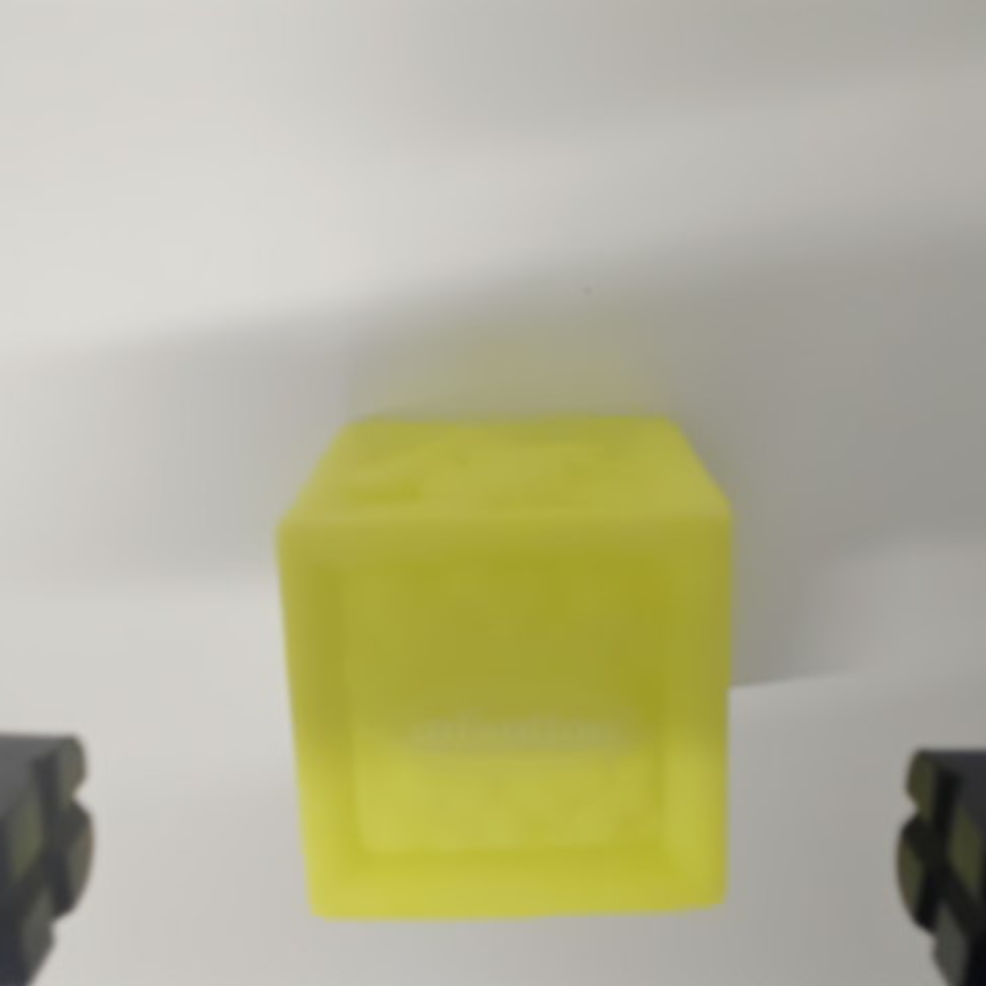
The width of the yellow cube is 2 inches.
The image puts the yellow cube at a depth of 5 inches.
